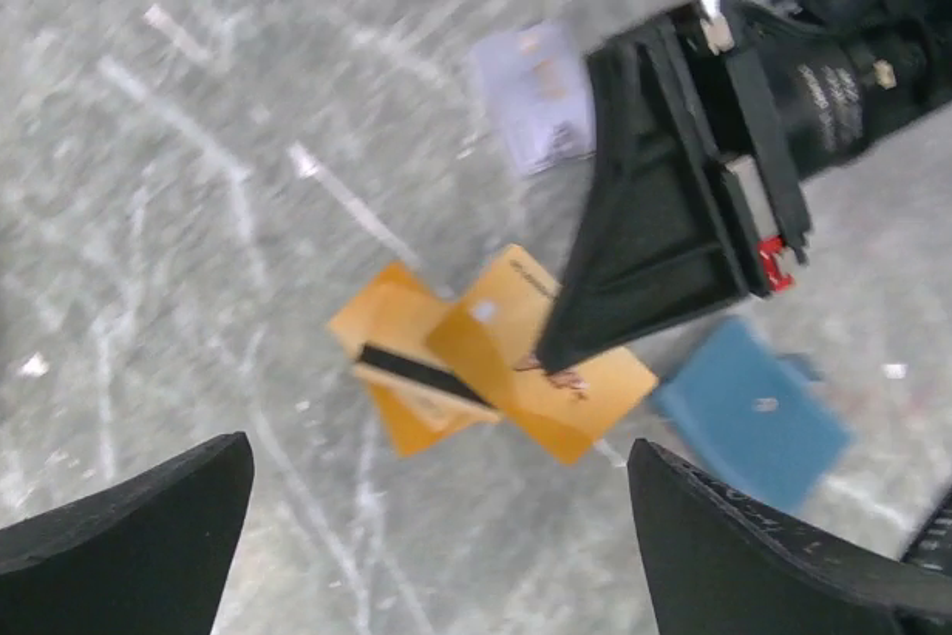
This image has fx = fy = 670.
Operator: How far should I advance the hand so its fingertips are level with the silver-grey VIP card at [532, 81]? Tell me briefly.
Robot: Estimated 31.7 cm.
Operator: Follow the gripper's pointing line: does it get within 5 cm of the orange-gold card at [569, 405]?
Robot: No.
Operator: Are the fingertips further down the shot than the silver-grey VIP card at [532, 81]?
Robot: Yes.
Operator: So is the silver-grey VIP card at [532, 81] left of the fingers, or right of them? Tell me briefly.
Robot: Hmm, right.
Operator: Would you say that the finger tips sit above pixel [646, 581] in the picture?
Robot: Yes.
